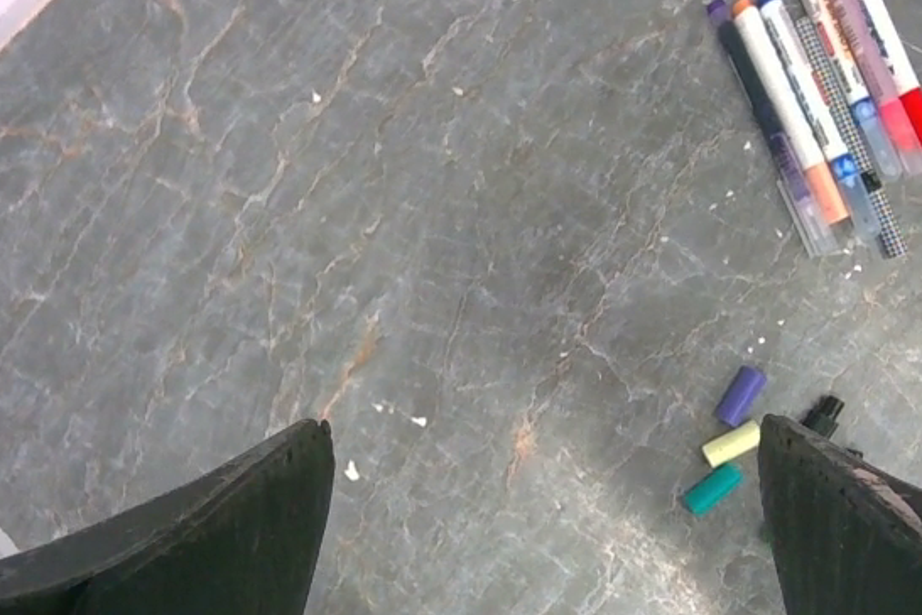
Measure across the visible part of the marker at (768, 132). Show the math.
Actual size ≈ 14.1 cm
Edge pixels: (709, 4), (824, 254)
Apparent size = √((824 − 709)² + (254 − 4)²) = 275 px
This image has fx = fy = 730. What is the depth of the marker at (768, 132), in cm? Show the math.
Distance = focal length × actual size / apparent size = 730 × 14.1 / 275 = 37.4 cm
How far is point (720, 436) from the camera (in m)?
0.378
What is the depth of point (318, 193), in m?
0.399
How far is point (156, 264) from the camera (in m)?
0.409
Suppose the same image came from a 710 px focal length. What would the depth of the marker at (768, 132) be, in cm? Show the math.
Distance = focal length × actual size / apparent size = 710 × 14.1 / 275 = 36.4 cm
